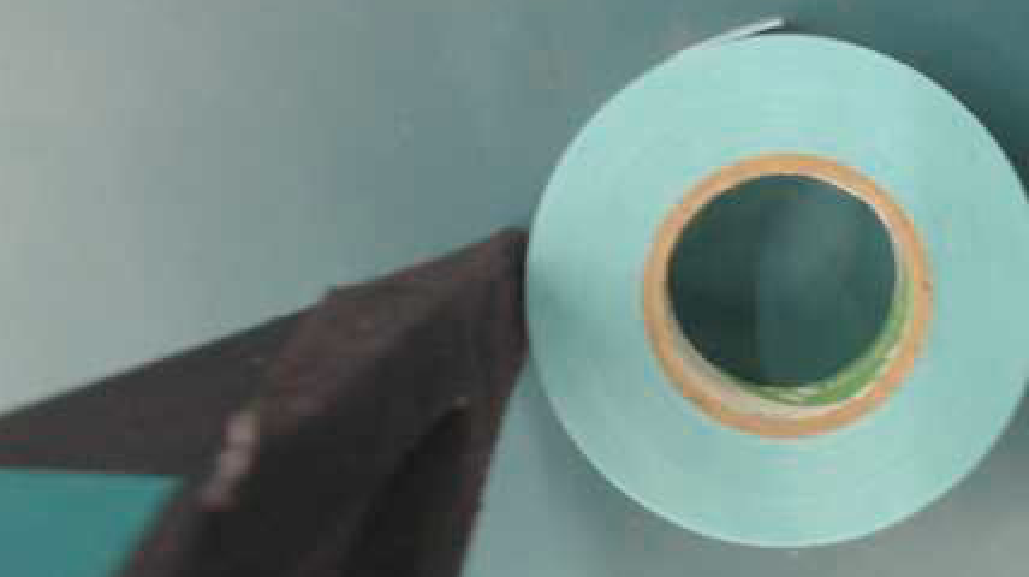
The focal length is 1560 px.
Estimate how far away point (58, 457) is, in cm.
9.2
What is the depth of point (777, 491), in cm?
16.8
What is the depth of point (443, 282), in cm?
13.9
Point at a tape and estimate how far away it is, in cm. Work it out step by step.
Location: (833, 457)
Endpoints: (784, 37), (784, 544)
Apparent span = 544 - 37 = 507 px
Real span ≈ 5.4 cm
Distance from the camera = focal length · real span / apparent span = 1560 · 5.4 / 507 = 16.6 cm
